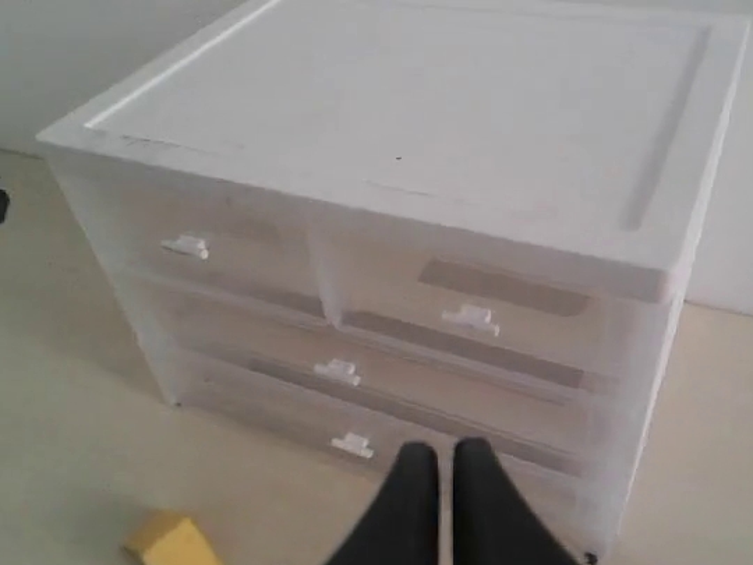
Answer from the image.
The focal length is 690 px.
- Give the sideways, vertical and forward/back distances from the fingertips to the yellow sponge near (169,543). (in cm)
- Left by 15.9 cm, down by 20.3 cm, forward by 23.6 cm.
